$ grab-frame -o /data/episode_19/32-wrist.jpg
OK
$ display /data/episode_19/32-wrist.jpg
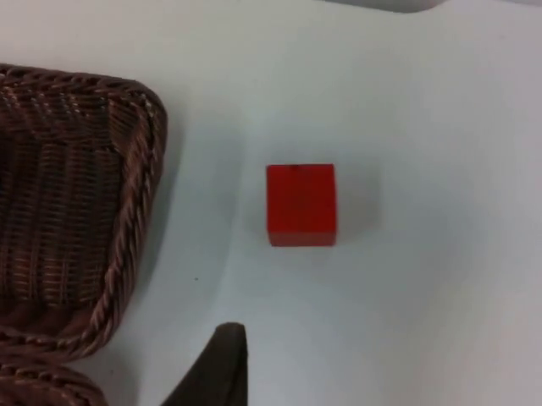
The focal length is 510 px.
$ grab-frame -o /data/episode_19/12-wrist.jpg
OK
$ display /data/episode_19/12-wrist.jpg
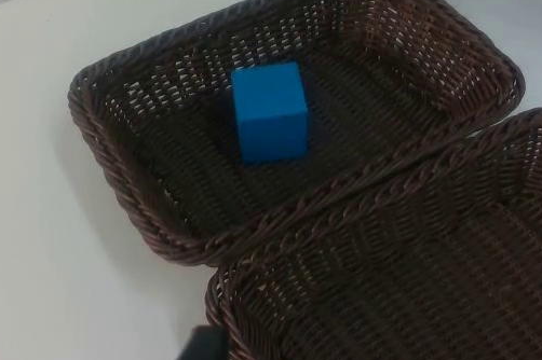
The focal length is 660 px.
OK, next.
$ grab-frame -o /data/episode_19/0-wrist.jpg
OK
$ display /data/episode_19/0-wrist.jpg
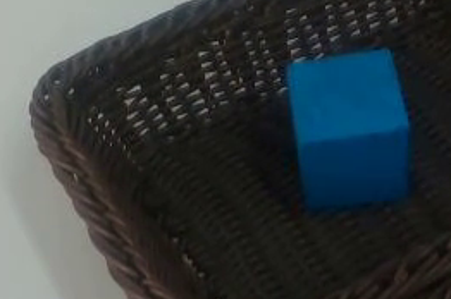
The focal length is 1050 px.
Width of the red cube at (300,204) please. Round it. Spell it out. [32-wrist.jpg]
Five centimetres.
